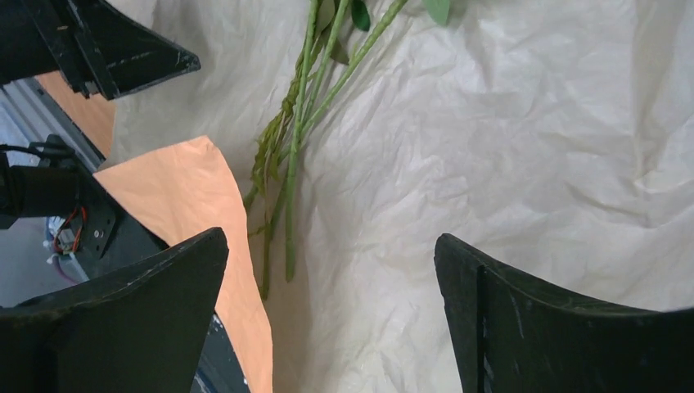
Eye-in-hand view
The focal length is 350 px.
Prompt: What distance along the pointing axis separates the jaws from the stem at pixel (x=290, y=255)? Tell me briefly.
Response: The stem at pixel (x=290, y=255): 6.7 centimetres.

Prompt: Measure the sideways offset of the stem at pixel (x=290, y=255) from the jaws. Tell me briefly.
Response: Roughly 3.9 centimetres to the left.

